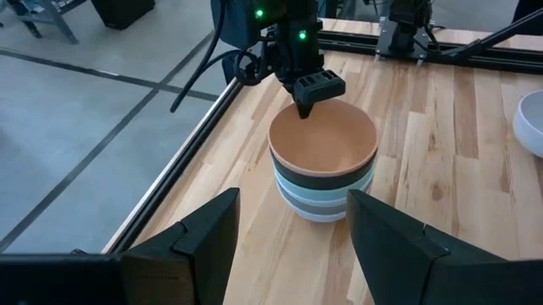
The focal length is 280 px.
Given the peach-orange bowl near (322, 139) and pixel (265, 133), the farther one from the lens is pixel (265, 133).
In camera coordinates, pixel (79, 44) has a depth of 284 centimeters.
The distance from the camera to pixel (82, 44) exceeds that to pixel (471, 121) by 227 centimeters.
